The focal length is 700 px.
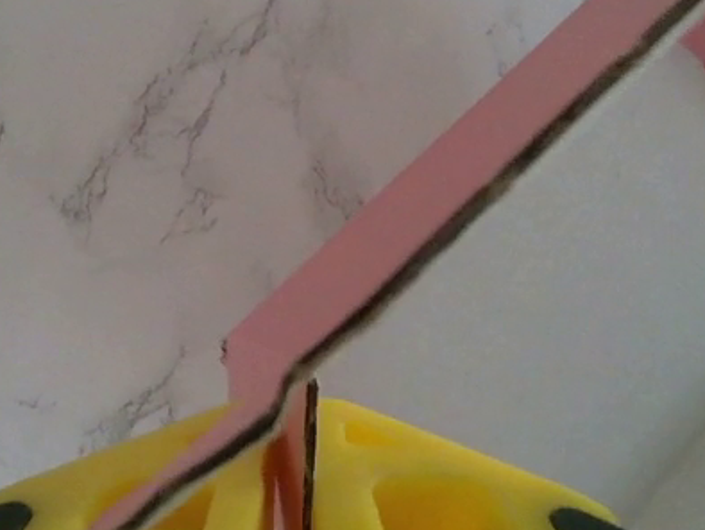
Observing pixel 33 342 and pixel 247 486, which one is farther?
pixel 33 342

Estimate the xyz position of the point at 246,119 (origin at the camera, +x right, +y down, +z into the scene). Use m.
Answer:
(-0.044, -0.060, 0.282)

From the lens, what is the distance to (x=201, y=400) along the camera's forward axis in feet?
0.888

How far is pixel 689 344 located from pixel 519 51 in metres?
0.153

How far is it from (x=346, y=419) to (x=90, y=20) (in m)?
0.234

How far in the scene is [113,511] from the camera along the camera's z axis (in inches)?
2.73

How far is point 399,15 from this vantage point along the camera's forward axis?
0.309 m

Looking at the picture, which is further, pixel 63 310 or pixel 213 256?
pixel 213 256

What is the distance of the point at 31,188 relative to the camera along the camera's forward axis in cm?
25.2

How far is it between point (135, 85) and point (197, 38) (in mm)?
33

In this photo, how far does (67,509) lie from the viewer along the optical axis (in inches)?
2.48

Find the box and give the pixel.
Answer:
(521, 113)

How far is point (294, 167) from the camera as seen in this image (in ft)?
0.945

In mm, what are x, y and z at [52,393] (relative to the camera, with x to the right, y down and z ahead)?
(-110, 47, 252)

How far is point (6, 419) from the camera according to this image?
0.246 metres

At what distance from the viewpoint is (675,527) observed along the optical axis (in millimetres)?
225

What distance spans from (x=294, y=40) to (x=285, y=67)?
0.013m
